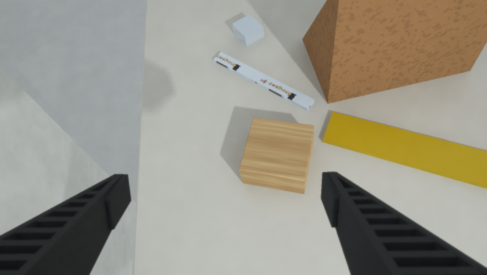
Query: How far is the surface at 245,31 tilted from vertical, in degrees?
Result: Roughly 90 degrees.
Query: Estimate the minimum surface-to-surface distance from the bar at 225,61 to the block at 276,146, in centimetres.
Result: Roughly 3.1 centimetres.
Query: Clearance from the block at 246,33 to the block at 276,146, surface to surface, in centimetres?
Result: Roughly 10.7 centimetres.
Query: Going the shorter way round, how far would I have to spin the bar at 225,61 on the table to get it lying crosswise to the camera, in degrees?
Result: Roughly 38 degrees.
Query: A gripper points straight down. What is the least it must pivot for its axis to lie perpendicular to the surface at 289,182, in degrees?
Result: Roughly 90 degrees.
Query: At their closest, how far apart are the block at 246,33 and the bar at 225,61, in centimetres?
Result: Roughly 2.2 centimetres.
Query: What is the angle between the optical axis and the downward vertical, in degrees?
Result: Roughly 32 degrees.
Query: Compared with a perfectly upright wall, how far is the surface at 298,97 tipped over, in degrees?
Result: Roughly 90 degrees.
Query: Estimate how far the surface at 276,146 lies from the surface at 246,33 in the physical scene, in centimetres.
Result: Roughly 14.5 centimetres.
